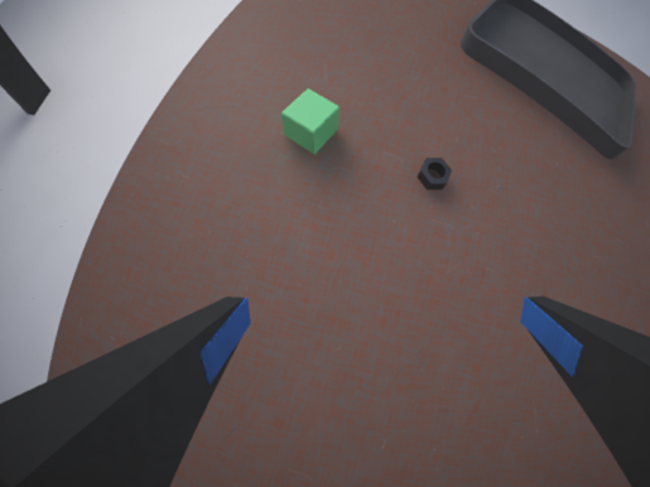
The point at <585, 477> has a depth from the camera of 20 centimetres.
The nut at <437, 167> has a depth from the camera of 28 centimetres.
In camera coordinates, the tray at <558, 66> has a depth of 33 centimetres.
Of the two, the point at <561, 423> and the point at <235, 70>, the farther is the point at <235, 70>.
